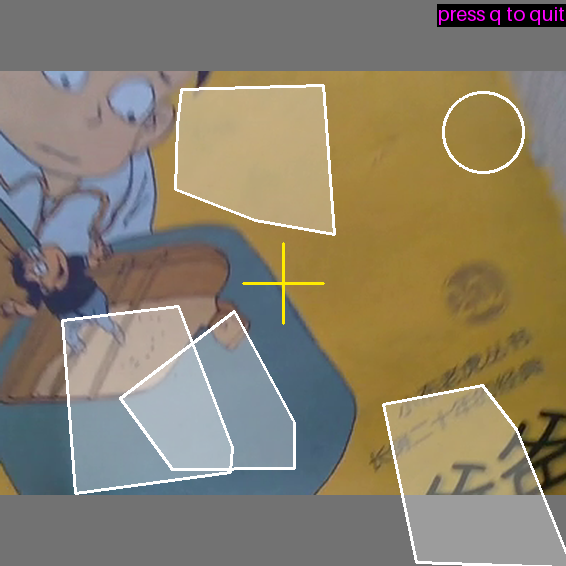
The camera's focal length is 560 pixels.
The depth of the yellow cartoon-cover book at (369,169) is 8.8 centimeters.
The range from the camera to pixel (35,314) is 9.4 centimeters.
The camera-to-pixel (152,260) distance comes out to 9.0 centimeters.
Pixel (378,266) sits 8.8 centimeters from the camera.
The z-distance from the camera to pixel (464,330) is 8.8 centimeters.
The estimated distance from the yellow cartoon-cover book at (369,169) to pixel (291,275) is 2.0 centimeters.
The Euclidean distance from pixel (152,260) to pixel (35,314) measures 2.3 centimeters.
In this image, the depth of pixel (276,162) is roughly 8.8 centimeters.
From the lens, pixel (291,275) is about 8.9 centimeters away.
